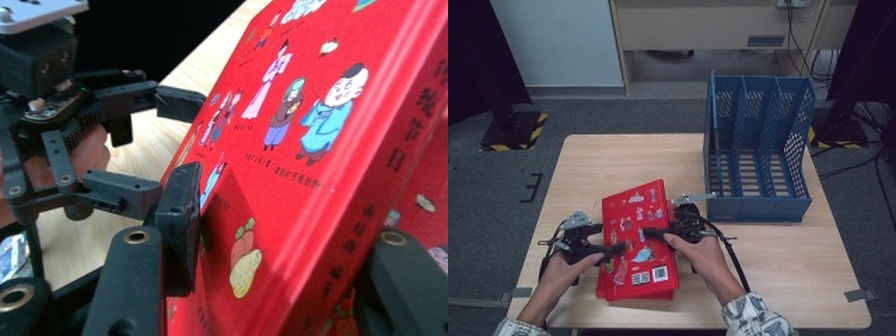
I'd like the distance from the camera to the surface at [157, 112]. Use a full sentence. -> The surface at [157, 112] appears at a camera distance of 24.2 centimetres.
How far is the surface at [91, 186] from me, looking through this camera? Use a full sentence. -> Relative to the camera, the surface at [91, 186] sits at a depth of 15.9 centimetres.
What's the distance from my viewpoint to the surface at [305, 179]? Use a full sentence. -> The surface at [305, 179] appears at a camera distance of 6.6 centimetres.
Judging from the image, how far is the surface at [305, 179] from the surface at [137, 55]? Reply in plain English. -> Straight-line distance, the surface at [305, 179] to the surface at [137, 55]: 133.8 centimetres.
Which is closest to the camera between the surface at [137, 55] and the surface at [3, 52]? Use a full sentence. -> Out of the surface at [137, 55] and the surface at [3, 52], closest to the camera is the surface at [3, 52].
